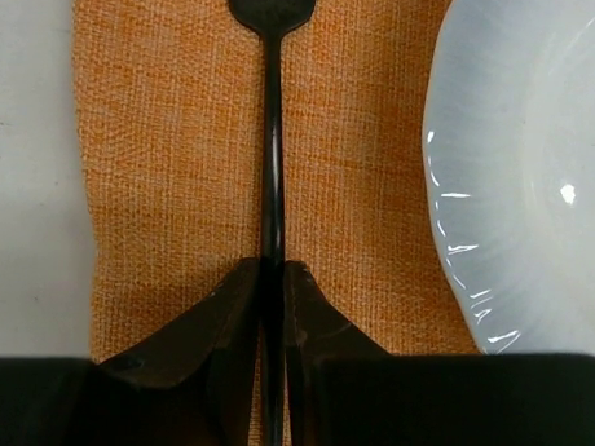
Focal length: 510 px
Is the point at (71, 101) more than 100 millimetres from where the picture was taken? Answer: Yes
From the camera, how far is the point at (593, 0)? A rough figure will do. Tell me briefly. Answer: 137 millimetres or so.
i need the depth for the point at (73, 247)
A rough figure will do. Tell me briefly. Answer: About 156 millimetres from the camera.
